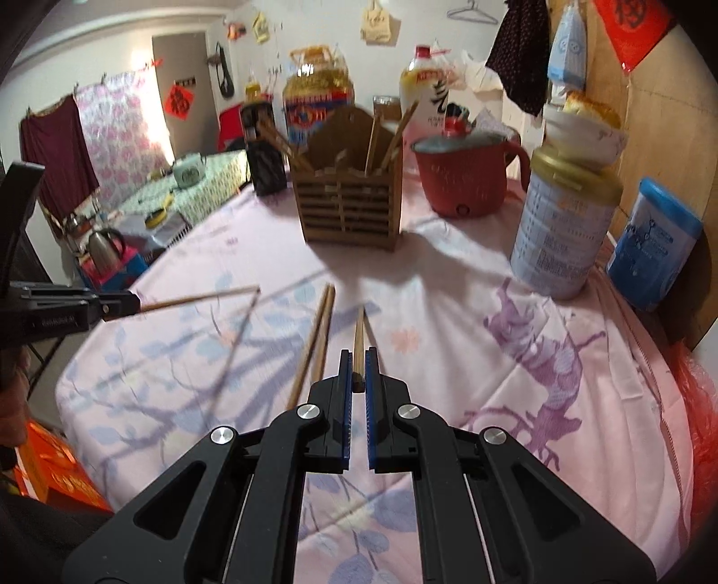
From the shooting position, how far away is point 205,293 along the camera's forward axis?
1.162ft

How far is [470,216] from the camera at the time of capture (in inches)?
16.84

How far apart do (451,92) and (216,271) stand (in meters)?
2.447

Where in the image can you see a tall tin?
(566, 234)

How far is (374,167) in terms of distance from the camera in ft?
1.180

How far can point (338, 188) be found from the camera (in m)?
0.352

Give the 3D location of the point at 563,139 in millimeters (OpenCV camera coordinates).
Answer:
(230, -167, 215)

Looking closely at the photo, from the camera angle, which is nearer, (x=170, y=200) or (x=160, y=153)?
(x=170, y=200)

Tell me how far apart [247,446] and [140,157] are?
2789 millimetres

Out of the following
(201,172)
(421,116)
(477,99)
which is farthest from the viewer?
(477,99)

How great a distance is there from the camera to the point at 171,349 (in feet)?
0.921

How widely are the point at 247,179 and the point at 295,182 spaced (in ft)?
6.066

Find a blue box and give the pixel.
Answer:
(655, 256)

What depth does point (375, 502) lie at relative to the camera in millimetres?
165

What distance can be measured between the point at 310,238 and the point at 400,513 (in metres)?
0.384

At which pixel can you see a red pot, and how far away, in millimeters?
[467, 180], 384 millimeters

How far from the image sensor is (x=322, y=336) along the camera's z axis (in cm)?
29.2

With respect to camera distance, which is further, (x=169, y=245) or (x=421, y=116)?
(x=169, y=245)

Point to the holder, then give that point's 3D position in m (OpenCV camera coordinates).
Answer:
(350,211), at (-0.013, -0.105, 0.372)

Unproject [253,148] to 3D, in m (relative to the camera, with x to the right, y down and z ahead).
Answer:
(-0.233, -0.305, 0.517)

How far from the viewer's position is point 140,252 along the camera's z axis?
1251 millimetres
